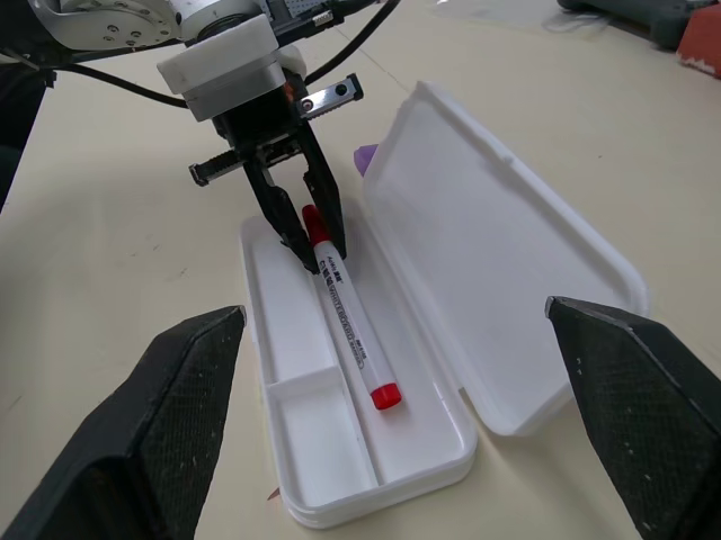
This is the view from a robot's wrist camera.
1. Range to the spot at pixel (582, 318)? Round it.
9 cm.
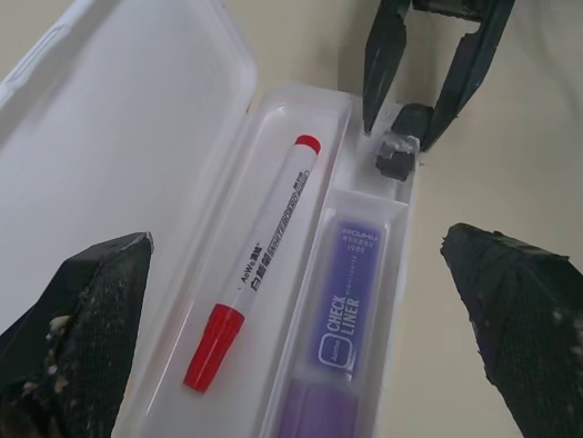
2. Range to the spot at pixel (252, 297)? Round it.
18 cm.
